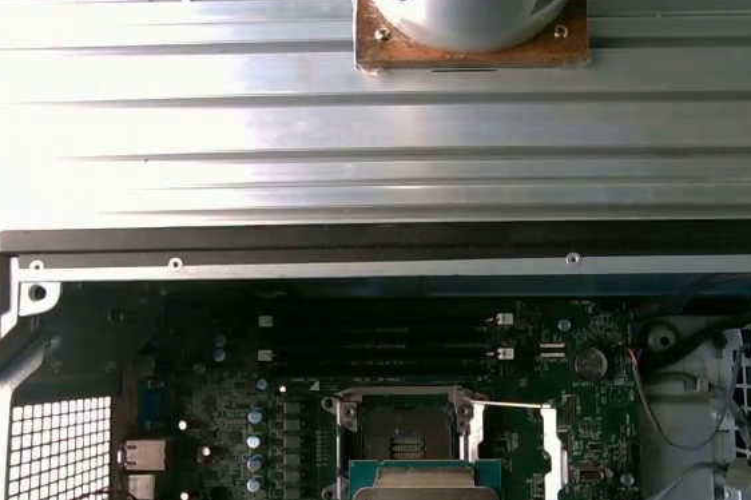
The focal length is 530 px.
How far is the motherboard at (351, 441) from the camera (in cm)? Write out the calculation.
Physical size ≈ 28.4 cm
Endpoints: (159, 439), (637, 446)
Size in the image = √((637 - 159)² + (446 - 439)²) = 478 px
Depth = focal length × physical size / size in the image = 530 × 28.4 / 478 = 31.5 cm
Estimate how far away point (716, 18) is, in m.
0.357
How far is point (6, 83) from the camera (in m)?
0.362
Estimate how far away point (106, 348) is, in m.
0.249
